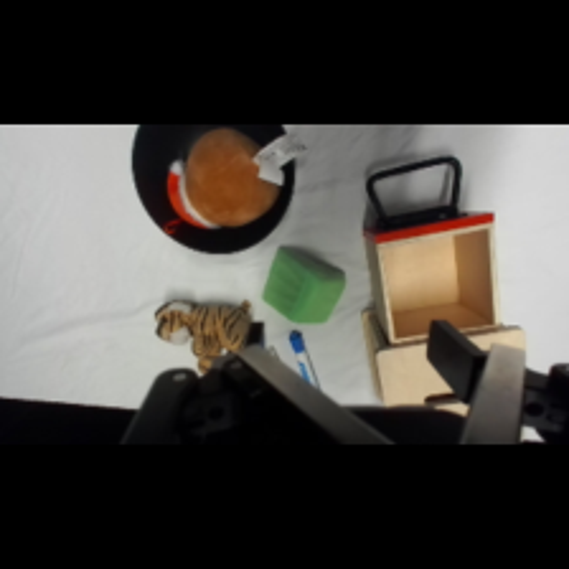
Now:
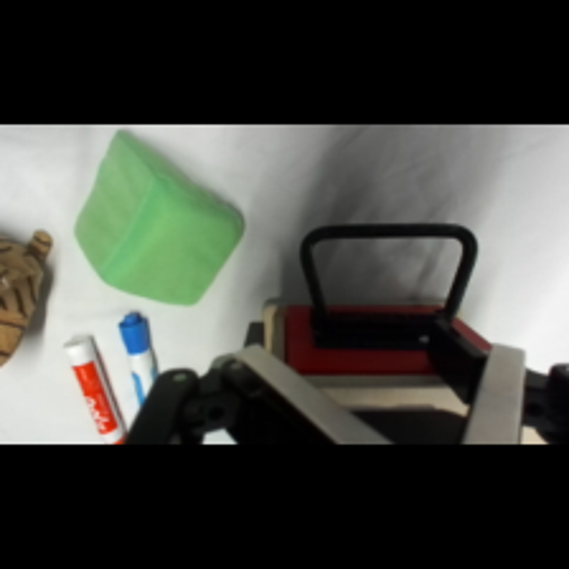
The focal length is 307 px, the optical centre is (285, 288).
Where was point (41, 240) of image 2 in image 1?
[246, 304]
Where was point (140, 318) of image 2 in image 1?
[298, 334]
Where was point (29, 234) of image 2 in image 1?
[239, 303]
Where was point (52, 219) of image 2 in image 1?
[250, 293]
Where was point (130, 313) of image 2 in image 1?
[293, 332]
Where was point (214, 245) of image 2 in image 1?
[336, 291]
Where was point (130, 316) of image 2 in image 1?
[293, 333]
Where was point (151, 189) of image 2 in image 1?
[308, 276]
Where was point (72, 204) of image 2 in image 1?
[259, 284]
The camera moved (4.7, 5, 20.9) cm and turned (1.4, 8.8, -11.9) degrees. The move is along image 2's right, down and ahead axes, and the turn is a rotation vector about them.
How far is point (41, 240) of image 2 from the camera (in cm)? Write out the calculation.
Same point in image 1: (246, 304)
Lens distortion: small
Corrected for the turn = (246, 304) rotated by (-1.4, -8.8, 11.9) degrees = (194, 298)
Disparity in x = 194 − 41 = 153 px
Pixels from centre = 194 − 285 = -91 px
Depth = (focal length × move right − pixels from centre × move ahead) / disparity = (307 × 4.7 − (-91) × 20.9) / 153 = (1442.9 − (-1901.9)) / 153 = 3344.8 / 153 = 21.9 cm
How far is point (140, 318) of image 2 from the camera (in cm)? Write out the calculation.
Same point in image 1: (298, 334)
Lens distortion: small
Corrected for the turn = (298, 334) rotated by (-1.4, -8.8, 11.9) degrees = (240, 339)
Disparity in x = 240 − 140 = 100 px
Pixels from centre = 240 − 285 = -45 px
Depth = (focal length × move right − pixels from centre × move ahead) / disparity = (307 × 4.7 − (-45) × 20.9) / 100 = (1442.9 − (-940.5)) / 100 = 2383.4 / 100 = 23.8 cm
